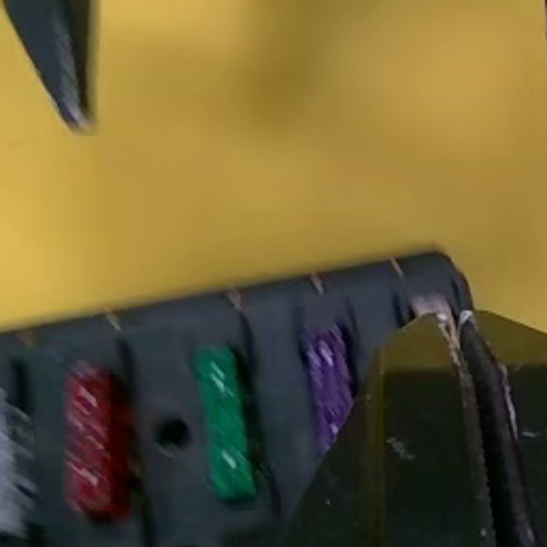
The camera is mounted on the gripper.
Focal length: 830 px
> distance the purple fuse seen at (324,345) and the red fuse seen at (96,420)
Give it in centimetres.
about 3.3cm
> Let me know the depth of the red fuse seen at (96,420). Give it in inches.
about 4.4in
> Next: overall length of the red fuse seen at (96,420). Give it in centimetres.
about 2.0cm
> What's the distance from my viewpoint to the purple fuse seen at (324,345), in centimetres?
about 11.9cm
